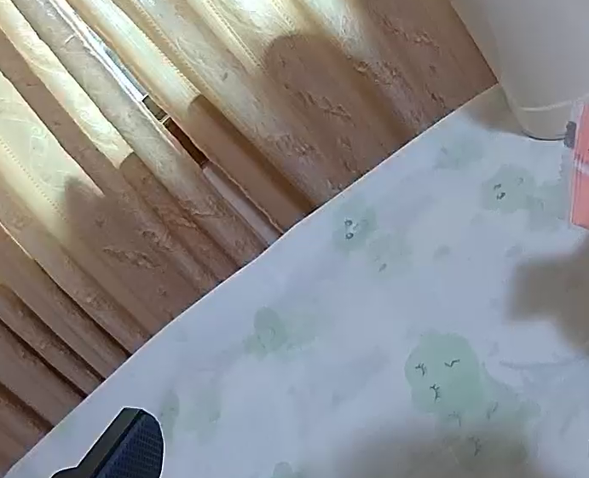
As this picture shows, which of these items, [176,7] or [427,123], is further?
[427,123]

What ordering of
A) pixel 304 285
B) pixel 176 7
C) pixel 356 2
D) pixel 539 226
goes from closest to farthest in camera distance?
1. pixel 539 226
2. pixel 304 285
3. pixel 176 7
4. pixel 356 2

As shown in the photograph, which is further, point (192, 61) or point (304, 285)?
point (192, 61)

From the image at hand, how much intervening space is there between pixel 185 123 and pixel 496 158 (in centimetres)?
61.3

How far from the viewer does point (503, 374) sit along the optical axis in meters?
0.24

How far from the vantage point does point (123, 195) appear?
86.8cm

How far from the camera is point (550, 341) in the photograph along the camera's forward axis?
236mm

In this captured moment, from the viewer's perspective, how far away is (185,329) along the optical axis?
19.43 inches

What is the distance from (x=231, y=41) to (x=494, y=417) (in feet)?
2.57

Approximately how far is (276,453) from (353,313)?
0.12 metres

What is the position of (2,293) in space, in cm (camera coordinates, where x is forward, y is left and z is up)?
(92.2, 58.6, -9.9)

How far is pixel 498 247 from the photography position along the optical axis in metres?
0.32

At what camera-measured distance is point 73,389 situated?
1029 mm

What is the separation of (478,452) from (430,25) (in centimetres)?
84.8

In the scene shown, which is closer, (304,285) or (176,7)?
(304,285)

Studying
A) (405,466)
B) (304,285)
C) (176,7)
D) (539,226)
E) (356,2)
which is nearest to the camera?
(405,466)

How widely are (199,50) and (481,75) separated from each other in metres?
0.52

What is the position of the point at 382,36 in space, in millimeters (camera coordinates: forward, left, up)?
(863, -145, 357)

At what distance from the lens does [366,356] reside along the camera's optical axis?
327 millimetres

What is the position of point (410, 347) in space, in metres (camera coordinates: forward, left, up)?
(0.306, -0.069, -0.065)

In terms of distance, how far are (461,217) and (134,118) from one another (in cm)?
63.2

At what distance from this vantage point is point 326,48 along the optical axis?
870 mm

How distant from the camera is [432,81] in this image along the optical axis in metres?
0.93
